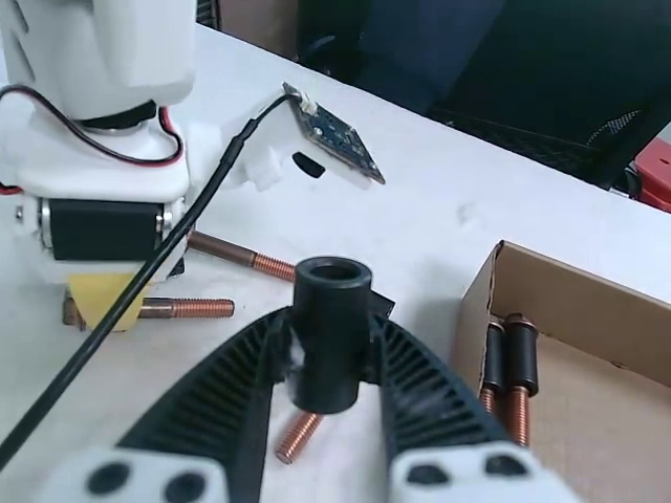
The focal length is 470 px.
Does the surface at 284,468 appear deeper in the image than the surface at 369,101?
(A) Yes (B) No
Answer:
B
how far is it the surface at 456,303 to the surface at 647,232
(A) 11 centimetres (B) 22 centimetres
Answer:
B
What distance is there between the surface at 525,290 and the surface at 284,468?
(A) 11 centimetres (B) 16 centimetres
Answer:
B
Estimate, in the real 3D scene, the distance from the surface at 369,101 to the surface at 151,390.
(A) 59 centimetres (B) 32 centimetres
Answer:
B
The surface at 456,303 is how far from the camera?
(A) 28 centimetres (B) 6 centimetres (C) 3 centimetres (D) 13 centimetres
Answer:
A
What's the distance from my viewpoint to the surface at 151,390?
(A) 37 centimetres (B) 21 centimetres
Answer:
B
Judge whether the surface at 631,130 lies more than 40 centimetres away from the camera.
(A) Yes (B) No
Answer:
A
